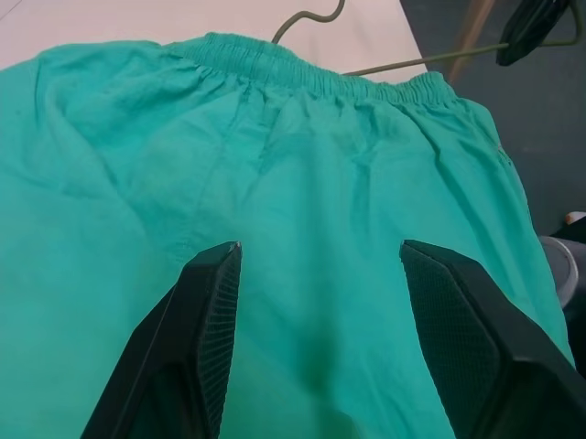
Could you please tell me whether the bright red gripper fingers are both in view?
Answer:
Both gripper fingers are in view, but they are black rather than bright red.
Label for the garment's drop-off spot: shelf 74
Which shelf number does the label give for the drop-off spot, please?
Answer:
Shelf 74
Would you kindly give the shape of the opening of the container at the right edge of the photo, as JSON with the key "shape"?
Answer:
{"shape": "round"}
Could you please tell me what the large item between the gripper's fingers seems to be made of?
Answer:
Thin woven fabric
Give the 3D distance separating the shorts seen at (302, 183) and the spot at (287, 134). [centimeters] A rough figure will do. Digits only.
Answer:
4
